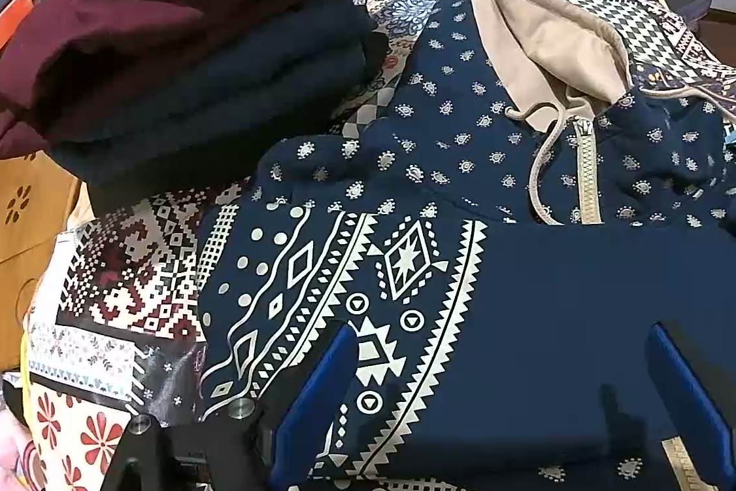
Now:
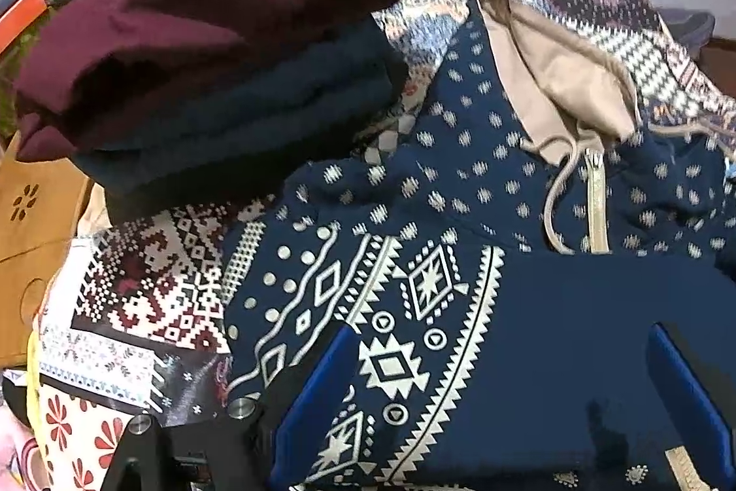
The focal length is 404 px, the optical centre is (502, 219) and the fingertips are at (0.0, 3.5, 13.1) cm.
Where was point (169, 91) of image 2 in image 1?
[137, 77]
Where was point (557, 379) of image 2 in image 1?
[545, 362]
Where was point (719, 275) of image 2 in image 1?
[725, 237]
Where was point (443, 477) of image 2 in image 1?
[419, 471]
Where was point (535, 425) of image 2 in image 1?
[520, 413]
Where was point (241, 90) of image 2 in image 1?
[209, 69]
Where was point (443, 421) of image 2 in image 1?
[419, 409]
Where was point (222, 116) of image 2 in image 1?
[191, 99]
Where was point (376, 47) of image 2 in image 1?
[350, 17]
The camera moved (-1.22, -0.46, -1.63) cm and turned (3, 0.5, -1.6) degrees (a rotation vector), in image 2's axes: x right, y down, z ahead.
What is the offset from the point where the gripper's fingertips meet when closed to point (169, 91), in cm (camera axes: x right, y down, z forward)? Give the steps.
In image 1: (137, 77)
Lens distortion: too large to triangulate
Depth by eye ≈ 14.6 cm
Right of the camera ≈ -17.1 cm
Down from the camera ≈ -6.5 cm
Offset = (right, down, depth) − fingertips = (-17.1, -6.5, 14.6) − (0.0, 3.5, 13.1) = (-17.1, -10.0, 1.5) cm
Between the fingers? no
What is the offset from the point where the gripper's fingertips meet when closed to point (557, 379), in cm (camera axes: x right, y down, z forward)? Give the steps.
In image 1: (545, 362)
Lens distortion: too large to triangulate
Depth by eye ≈ 19.8 cm
Right of the camera ≈ 2.9 cm
Down from the camera ≈ 8.4 cm
Offset = (right, down, depth) − fingertips = (2.9, 8.4, 19.8) − (0.0, 3.5, 13.1) = (2.9, 4.9, 6.7) cm
Between the fingers? no
